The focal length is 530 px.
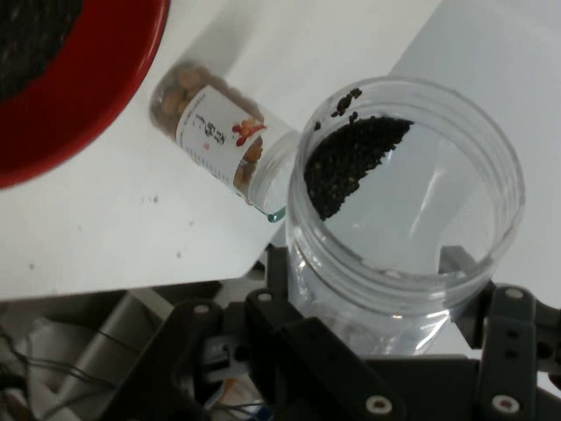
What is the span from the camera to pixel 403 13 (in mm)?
731

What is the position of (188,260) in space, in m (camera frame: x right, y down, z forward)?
(-0.113, 0.062, 0.644)

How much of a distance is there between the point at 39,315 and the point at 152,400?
1461 mm

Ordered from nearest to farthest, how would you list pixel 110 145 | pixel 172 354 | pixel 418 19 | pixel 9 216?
pixel 172 354
pixel 9 216
pixel 110 145
pixel 418 19

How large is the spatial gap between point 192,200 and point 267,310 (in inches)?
17.14

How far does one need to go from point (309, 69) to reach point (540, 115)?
64.4cm

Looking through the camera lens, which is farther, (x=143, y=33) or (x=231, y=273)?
(x=231, y=273)

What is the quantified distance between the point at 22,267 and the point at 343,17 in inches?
16.01

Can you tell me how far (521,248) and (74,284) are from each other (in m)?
0.915

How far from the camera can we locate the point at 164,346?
12.2 centimetres

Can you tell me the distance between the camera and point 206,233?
64.1 cm

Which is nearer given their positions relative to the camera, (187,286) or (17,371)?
(17,371)

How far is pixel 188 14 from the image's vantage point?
14.89 inches

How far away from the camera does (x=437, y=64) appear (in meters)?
1.109

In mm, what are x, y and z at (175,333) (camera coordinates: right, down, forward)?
(-25, 30, 127)

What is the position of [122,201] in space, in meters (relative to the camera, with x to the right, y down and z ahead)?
(-0.136, -0.007, 0.454)

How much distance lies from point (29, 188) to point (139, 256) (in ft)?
0.635

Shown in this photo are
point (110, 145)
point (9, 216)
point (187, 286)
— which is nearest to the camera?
point (9, 216)

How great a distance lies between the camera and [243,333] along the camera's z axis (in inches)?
5.49

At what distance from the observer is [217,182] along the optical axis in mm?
581

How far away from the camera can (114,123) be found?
385 millimetres

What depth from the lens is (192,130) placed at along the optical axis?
38.8 centimetres
